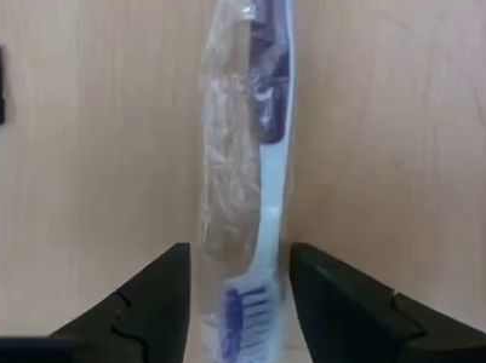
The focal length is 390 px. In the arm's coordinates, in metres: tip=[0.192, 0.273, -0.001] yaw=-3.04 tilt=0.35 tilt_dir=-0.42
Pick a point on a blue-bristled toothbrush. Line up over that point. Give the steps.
Blue-bristled toothbrush: at (251, 333)
Going straight down, the gripper lands at: (240, 257)
Error right in the picture ≈ 0.005 m
Error up in the picture ≈ -0.017 m
Picture right, in the arm's axes = (cos(yaw), sin(yaw)) = (cos(-3.04), sin(-3.04)) = (-0.995, -0.101)
Picture up, in the arm's axes = (-sin(yaw), cos(yaw)) = (0.101, -0.995)
Move = error right * picture right + error up * picture up = 0.005 * (-0.995, -0.101) + (-0.017) * (0.101, -0.995) = (-0.007, 0.016) m
New position = tip + move = (0.192, 0.273) + (-0.007, 0.016) = (0.185, 0.289) m
Distance to move = sqrt((-0.007)^2 + 0.016^2) = 0.017 m
Lined up before the move (within 0.02 m)? 0.017 < 0.02, so yes
